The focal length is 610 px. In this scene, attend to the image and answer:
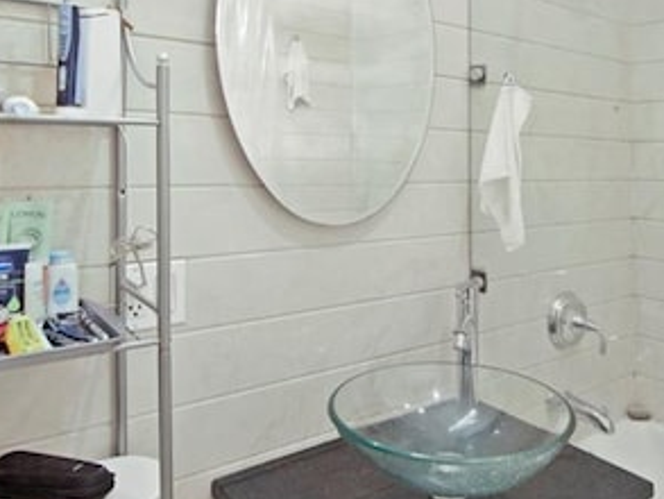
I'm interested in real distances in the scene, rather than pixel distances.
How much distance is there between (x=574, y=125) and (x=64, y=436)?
155 cm

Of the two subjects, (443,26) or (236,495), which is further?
(443,26)

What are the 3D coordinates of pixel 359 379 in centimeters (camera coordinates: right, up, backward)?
(7, -30, -144)

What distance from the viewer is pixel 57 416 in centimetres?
110

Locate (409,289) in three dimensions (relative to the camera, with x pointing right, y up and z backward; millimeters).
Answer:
(204, -97, -1546)

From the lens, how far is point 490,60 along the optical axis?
5.33 feet

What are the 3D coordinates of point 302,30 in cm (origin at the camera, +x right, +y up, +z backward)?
(-6, 48, -131)

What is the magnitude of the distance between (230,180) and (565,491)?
0.91 metres

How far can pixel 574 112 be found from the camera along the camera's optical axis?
180 centimetres

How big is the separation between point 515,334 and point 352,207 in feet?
2.26

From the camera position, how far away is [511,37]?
1659 millimetres

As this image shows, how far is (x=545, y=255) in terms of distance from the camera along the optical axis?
5.75 ft

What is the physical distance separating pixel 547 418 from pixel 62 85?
1.16 m

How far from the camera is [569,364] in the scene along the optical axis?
182 centimetres

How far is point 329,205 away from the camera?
138cm

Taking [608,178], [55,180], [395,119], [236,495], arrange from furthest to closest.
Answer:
[608,178] > [395,119] > [236,495] > [55,180]

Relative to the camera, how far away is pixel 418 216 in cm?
154

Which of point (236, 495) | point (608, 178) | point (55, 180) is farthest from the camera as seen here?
point (608, 178)

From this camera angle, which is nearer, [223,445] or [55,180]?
[55,180]

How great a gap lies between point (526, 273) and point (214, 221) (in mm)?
951

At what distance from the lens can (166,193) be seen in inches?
38.4

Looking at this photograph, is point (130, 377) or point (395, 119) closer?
point (130, 377)

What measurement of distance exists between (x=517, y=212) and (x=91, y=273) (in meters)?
1.03
